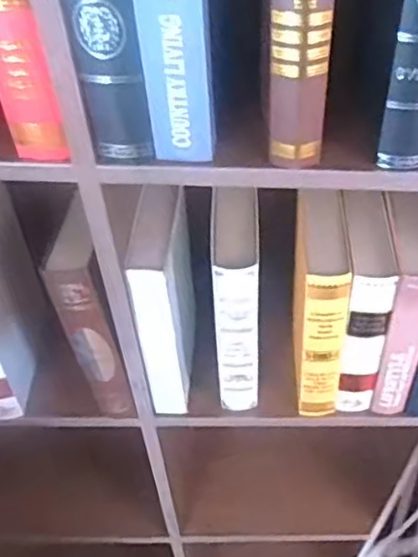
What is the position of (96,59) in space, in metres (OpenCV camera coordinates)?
(-0.080, -0.162, 0.468)

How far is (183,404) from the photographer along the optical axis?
80.6 centimetres

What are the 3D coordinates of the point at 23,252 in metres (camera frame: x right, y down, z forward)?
(-0.230, -0.033, 0.825)

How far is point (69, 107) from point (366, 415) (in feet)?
1.782

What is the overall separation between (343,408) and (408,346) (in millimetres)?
143

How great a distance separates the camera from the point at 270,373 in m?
0.814

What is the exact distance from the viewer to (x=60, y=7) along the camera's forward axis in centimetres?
44.1

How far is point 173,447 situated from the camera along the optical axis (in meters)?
1.116

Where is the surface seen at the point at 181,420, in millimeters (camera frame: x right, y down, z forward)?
(-32, 188, 825)

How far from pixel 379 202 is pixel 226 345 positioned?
0.800ft

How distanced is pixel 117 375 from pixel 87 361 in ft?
0.132

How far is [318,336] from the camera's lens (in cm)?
67.8

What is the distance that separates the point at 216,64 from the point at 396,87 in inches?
5.98

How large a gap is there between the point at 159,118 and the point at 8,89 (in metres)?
0.114

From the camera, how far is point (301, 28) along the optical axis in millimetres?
435

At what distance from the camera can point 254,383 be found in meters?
0.777

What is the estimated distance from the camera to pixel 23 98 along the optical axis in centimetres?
50.3

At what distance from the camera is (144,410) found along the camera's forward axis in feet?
2.619
